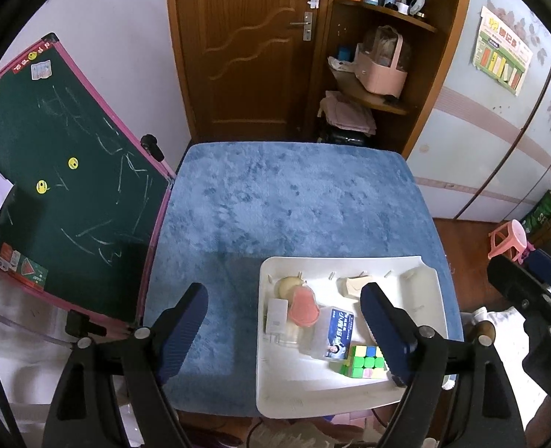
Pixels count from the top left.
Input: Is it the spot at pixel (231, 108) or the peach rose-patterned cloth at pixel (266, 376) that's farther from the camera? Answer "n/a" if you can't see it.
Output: n/a
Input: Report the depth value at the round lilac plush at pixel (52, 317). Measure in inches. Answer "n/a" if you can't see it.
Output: n/a
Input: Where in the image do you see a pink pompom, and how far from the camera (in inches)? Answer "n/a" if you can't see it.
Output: n/a
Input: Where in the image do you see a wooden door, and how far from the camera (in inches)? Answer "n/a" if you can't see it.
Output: (244, 52), 40.5 in
